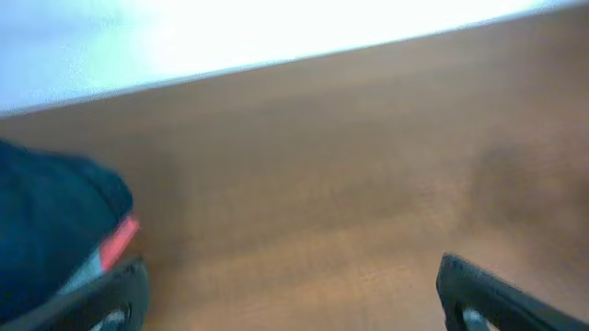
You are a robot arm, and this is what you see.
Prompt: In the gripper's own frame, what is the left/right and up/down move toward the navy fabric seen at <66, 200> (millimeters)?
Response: 203 mm left and 71 mm down.

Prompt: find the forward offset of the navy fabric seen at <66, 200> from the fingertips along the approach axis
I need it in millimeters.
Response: 151 mm.

